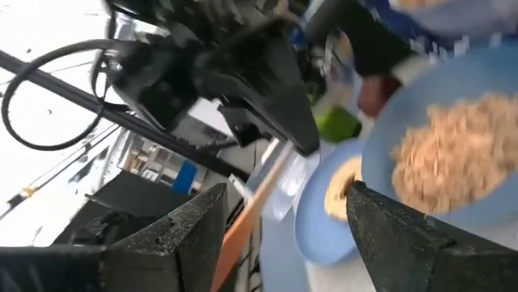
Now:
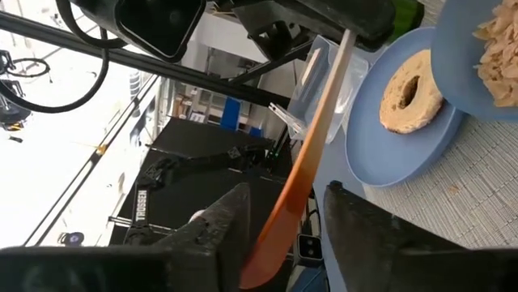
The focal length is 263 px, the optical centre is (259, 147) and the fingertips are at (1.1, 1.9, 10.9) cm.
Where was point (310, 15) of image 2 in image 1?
[271, 127]
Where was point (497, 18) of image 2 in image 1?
[403, 145]
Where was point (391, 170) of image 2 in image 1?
[329, 250]
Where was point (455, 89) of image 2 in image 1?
[378, 188]
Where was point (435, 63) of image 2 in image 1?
[363, 168]
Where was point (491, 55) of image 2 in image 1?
[399, 170]
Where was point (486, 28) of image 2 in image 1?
[397, 151]
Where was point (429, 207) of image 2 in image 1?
[358, 288]
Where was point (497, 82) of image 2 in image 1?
[403, 190]
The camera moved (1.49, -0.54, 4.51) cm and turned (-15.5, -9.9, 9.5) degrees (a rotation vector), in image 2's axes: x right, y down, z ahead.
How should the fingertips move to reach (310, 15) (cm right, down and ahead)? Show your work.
Match in image 1: (271, 127)
Lens distortion: small
Corrected for the turn = (271, 127) rotated by (15.5, 9.9, -9.5) degrees = (310, 45)
Disparity in y = 45 − 15 = 30 px
Pixels from centre = 45 − 147 = -102 px
Depth = (focal length × move down − pixels from centre × move ahead) ÷ disparity = (263 × (-0.54) − (-102) × 4.51) ÷ 30 = (-142.02 − (-460.02)) ÷ 30 = 318 ÷ 30 = 10.6 cm
Right of the camera = (x − centre x) × depth ÷ focal length = (310 − 259) × 10.6 ÷ 263 = 2.1 cm
Down from the camera = (y − centre y) × depth ÷ focal length = (15 − 147) × 10.6 ÷ 263 = -5.3 cm
From the fingertips = (right, down, depth) − fingertips = (2.1, -5.3, 10.6) − (1.1, 1.9, 10.9) = (1.0, -7.2, -0.3) cm
Would the fingertips close on that exact spot? no
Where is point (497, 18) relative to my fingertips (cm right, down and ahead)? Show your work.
Match in image 1: (403, 145)
Lens distortion: small
Corrected for the turn = (403, 145) rotated by (15.5, 9.9, -9.5) degrees = (470, 34)
Disparity in x = 470 − 497 = -27 px
Pixels from centre = 470 − 259 = 211 px
Depth = (focal length × move right − pixels from centre × move ahead) ÷ disparity = (263 × 1.49 − 211 × 4.51) ÷ (-27) = (391.87 − 951.61) ÷ (-27) = -559.74 ÷ (-27) = 20.7 cm
Right of the camera ≈ 18.9 cm
Down from the camera ≈ -10.2 cm
From the fingertips = (right, down, depth) − fingertips = (18.9, -10.2, 20.7) − (1.1, 1.9, 10.9) = (17.8, -12.1, 9.8) cm
Would the fingertips close on that exact spot? no
